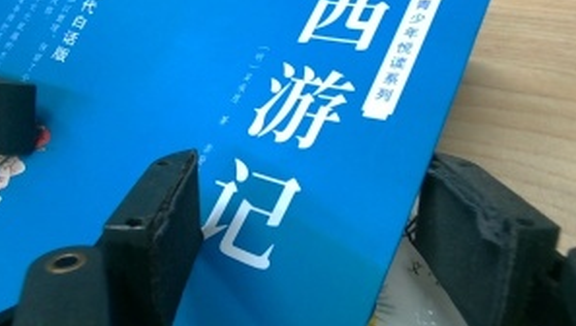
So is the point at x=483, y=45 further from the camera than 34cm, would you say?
Nope
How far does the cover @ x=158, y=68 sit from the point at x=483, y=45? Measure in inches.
It's about 4.7in.
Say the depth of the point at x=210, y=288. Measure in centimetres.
It's about 9.1cm away.
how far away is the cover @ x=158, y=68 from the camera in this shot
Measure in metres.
It's roughly 0.126m from the lens.
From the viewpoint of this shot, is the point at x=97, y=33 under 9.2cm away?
Nope
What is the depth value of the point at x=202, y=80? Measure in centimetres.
11.7cm.
